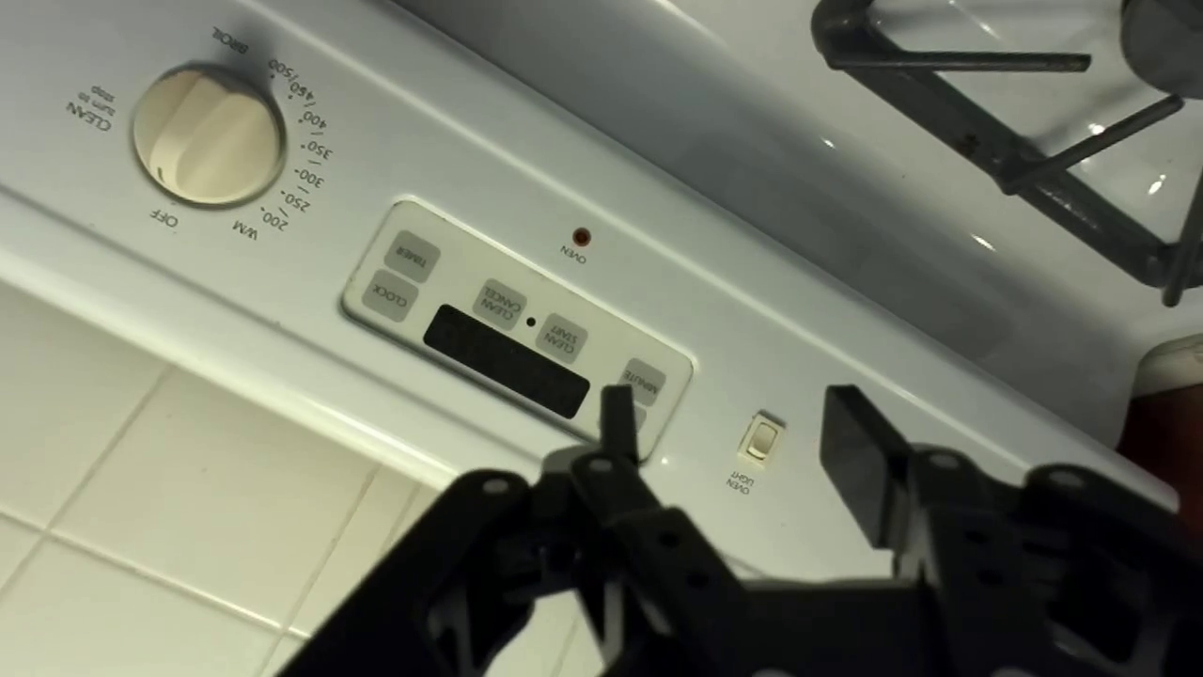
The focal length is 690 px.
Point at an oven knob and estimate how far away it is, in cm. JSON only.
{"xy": [208, 133], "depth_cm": 24.6}
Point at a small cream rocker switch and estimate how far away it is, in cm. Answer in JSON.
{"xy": [761, 440], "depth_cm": 31.1}
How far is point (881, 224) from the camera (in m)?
0.407
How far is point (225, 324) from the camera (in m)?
0.264
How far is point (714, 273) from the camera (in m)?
0.304
